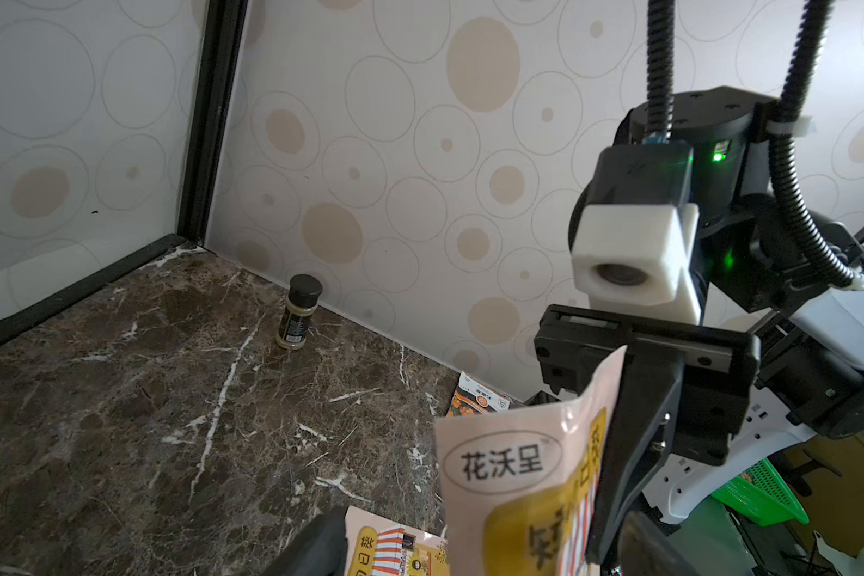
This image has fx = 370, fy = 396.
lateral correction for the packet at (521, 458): 1 centimetre to the right
